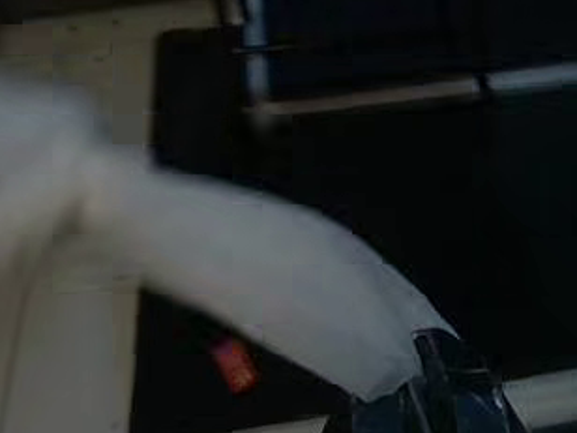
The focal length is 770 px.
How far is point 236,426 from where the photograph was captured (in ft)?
3.045

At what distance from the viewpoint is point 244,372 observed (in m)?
0.977

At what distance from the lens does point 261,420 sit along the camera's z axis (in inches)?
36.52

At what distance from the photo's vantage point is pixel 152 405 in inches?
38.34

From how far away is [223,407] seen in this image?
951 millimetres

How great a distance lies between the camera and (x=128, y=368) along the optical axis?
102.7 centimetres

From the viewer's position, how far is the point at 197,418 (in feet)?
3.113

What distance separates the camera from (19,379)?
3.467 feet
